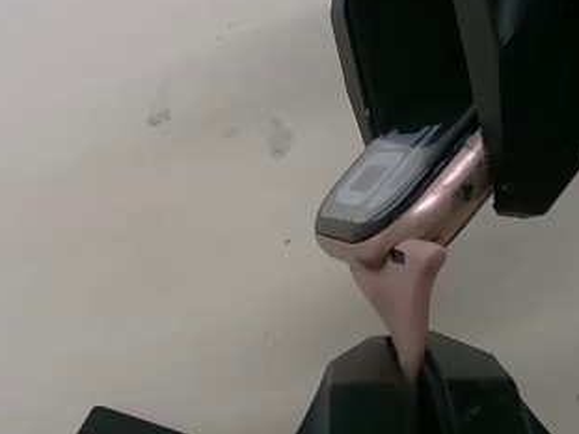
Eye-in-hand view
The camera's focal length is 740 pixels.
How far away from the viewer does the thin pale pink strap seen at (406, 306) sit? No need to be exact. Say it as you would aloud.
Nine centimetres
How far away from the viewer does point (175, 393) sit? No need to be exact. Say it as you would aloud.
Nineteen centimetres
How far away from the viewer does point (388, 362) sit? No need to be exact. Say it as you would aloud.
Eight centimetres
How far away from the viewer does point (144, 241) sit? No need to be exact. Say it as you would aloud.
Twenty-three centimetres
How far away from the viewer does point (512, 101) sit? No need to be exact. Say it as you would aloud.
Eight centimetres
How far away from the viewer does point (118, 410) sit? No need to be exact. Say it as you would aloud.
Nineteen centimetres
